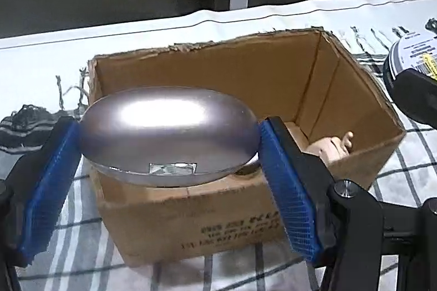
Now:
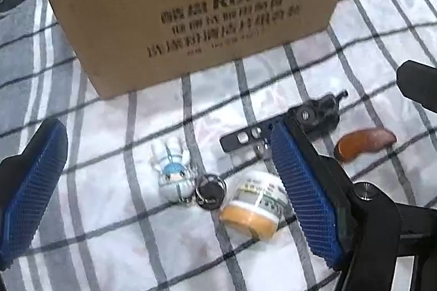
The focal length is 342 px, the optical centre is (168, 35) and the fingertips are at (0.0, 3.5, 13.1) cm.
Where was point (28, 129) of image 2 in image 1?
[53, 279]
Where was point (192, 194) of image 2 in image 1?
out of view
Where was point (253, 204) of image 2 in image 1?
out of view
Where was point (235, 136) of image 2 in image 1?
out of view
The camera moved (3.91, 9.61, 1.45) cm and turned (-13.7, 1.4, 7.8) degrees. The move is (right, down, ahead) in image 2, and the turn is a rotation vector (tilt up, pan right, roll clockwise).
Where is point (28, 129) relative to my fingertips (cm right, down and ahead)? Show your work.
Match in image 1: (53, 279)
Lens distortion: too large to triangulate
Estimated depth ≈ 28.9 cm
Right of the camera ≈ -13.1 cm
Down from the camera ≈ 8.7 cm
Offset = (right, down, depth) - fingertips = (-13.1, 8.7, 28.9) - (0.0, 3.5, 13.1) = (-13.1, 5.2, 15.8) cm
Would the fingertips close on that exact spot? no
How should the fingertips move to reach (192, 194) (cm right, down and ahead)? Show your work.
Match in image 1: out of view, so can't triangulate
Estimated depth ≈ 23.3 cm
Right of the camera ≈ 1.8 cm
Down from the camera ≈ 11.7 cm
Offset = (right, down, depth) - fingertips = (1.8, 11.7, 23.3) - (0.0, 3.5, 13.1) = (1.8, 8.2, 10.2) cm
Would the fingertips close on that exact spot? no
